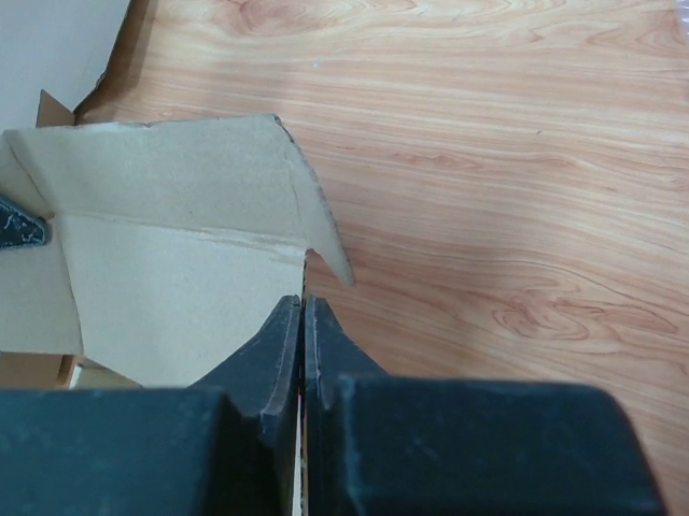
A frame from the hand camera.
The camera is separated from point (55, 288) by two hundred forty-four millimetres.
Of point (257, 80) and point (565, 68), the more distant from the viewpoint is point (257, 80).
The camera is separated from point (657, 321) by two hundred forty-one millimetres.
